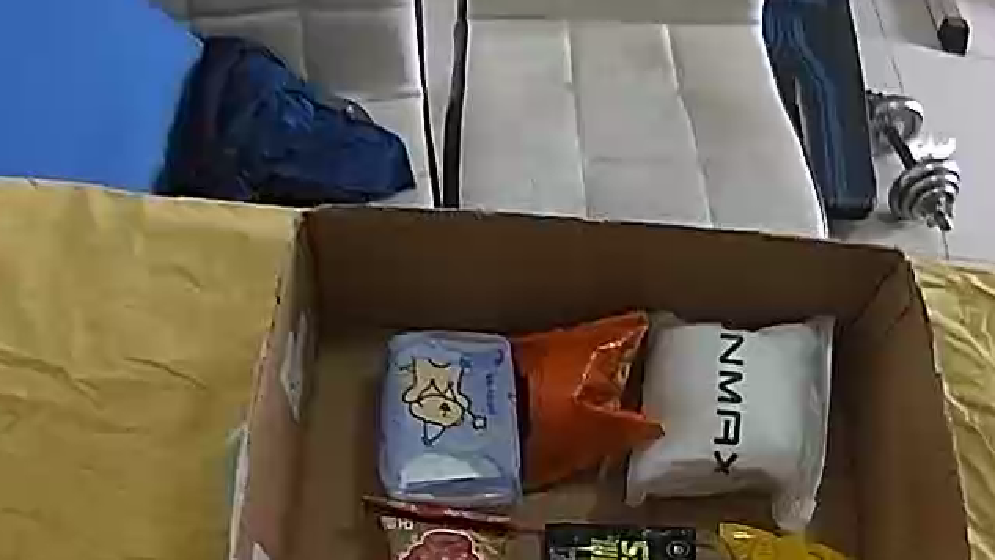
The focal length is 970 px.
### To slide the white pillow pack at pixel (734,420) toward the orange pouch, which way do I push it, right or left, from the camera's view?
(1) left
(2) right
(1) left

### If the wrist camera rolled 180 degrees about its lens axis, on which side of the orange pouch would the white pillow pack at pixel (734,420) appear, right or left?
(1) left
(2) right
(1) left

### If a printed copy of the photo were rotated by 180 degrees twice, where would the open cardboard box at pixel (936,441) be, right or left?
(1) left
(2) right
(2) right

